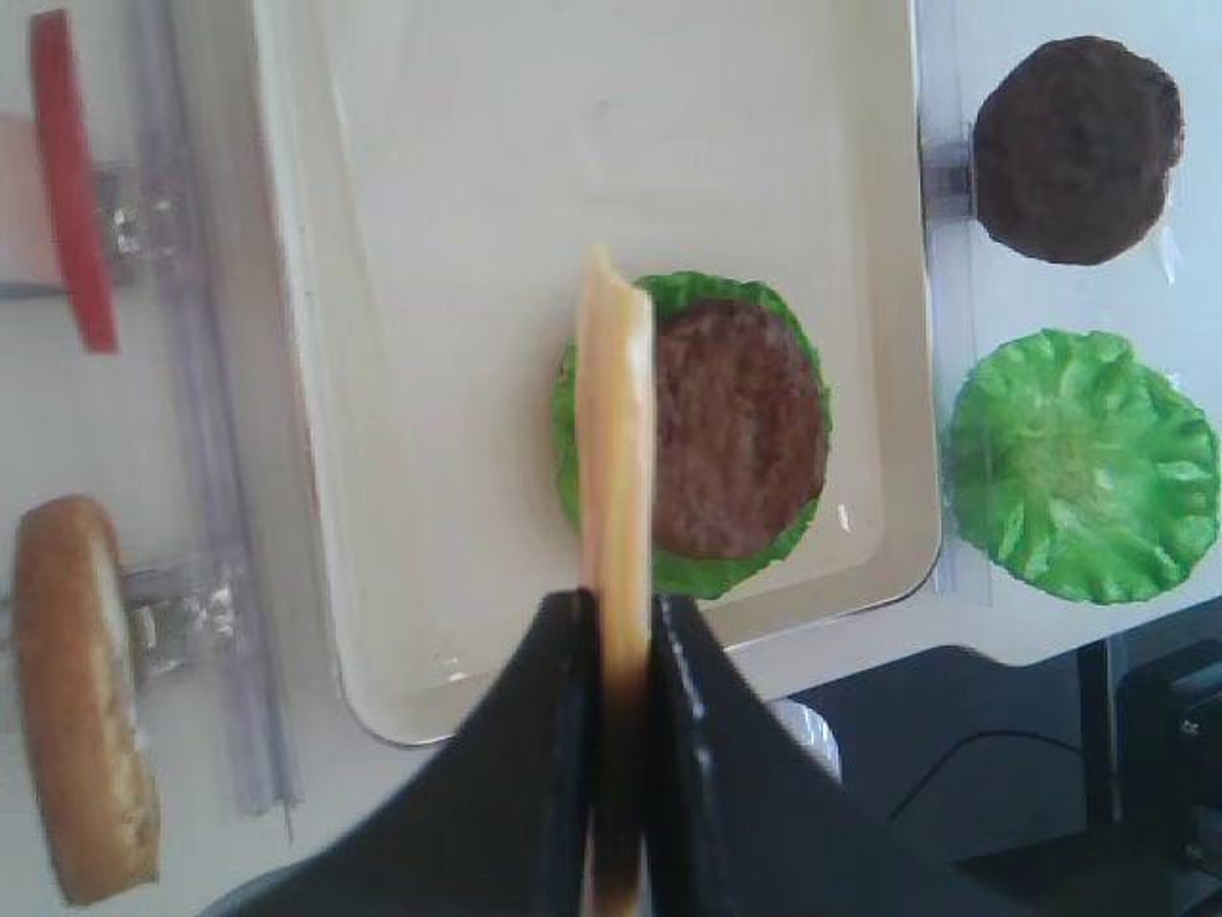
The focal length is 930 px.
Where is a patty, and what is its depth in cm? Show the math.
Pixel: (739, 400)
Opposite edges: (739, 557), (743, 303)
Size in pixels = √((743 - 739)² + (557 - 303)²) = 254 px
Physical size ≈ 8.7 cm
Depth = focal length × physical size / size in pixels = 930 × 8.7 / 254 = 31.9 cm
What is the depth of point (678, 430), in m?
0.31
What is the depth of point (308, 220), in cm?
30.0
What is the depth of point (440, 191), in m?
0.32
